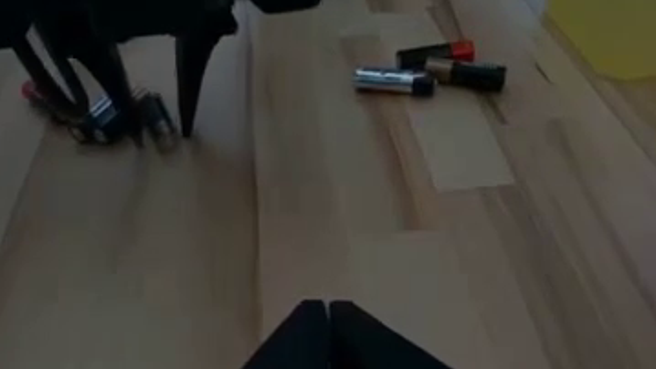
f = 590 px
Prompt: Is point 324,105 farther from the camera than point 624,258?
Response: yes

Prompt: Quick one: depth of point 527,216 in centimeters? Write numbers in words.
Response: thirty centimetres

Prompt: If you stretched a string from point 315,148 straight to point 518,92, how long would it be in centimeters? Write numbers in words.
Response: thirteen centimetres

Prompt: In this picture, how far from the camera is point 293,212 in centimeters? Write numbers in words.
Response: thirty-one centimetres

Prompt: How far do you reckon point 624,258 is from point 525,170 in centimeters? Write numbers in words.
Response: seven centimetres

